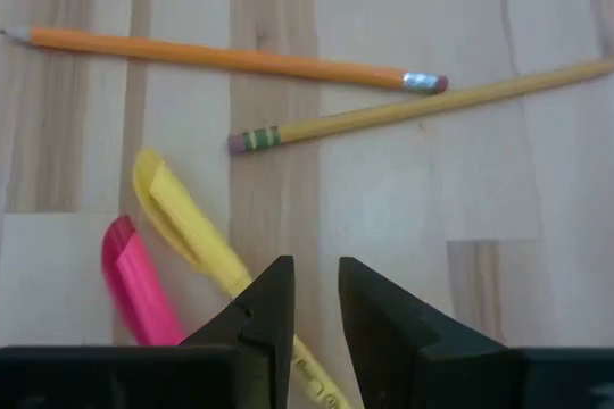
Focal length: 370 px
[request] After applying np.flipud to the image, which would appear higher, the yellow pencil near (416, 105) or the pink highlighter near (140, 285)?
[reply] The pink highlighter.
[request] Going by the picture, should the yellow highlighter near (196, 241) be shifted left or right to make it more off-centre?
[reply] Left.
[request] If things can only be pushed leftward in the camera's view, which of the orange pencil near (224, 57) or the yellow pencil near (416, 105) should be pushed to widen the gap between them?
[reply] The orange pencil.
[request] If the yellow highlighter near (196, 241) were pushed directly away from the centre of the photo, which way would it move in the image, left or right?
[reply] Left.
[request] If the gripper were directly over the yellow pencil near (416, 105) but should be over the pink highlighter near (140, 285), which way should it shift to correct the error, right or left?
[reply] Left.
